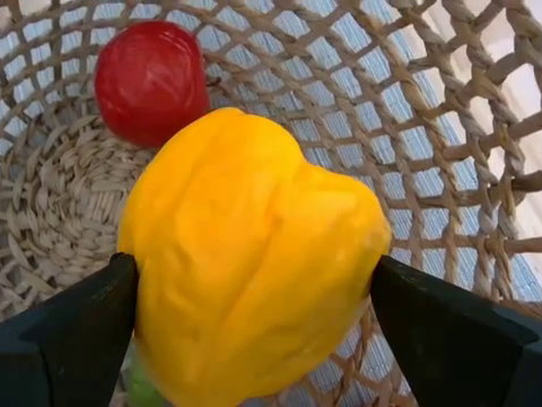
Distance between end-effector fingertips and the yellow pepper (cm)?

Approximately 2.5 centimetres.

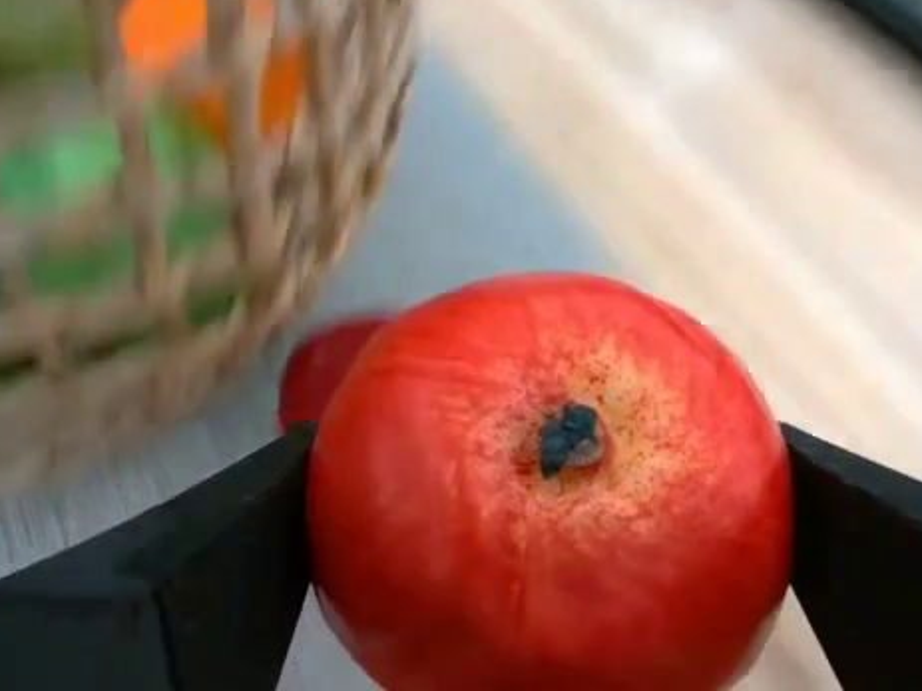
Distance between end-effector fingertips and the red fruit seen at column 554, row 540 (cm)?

Approximately 3.3 centimetres.

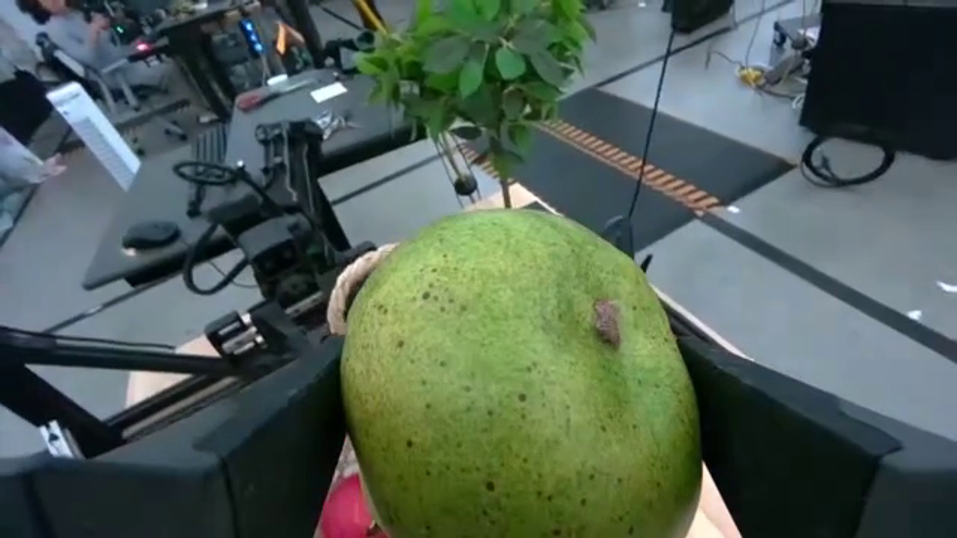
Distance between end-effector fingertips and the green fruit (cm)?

Approximately 3.4 centimetres.

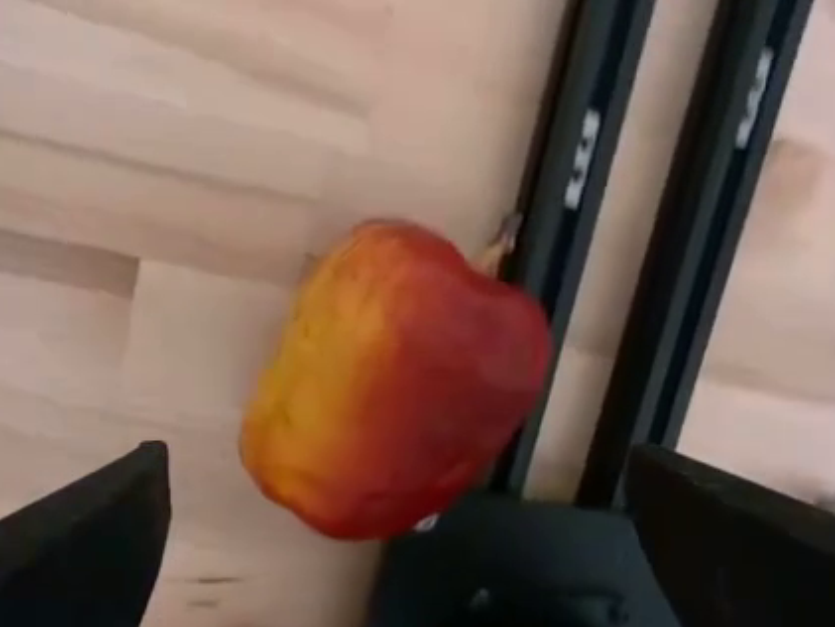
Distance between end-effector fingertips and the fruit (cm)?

Approximately 4.2 centimetres.

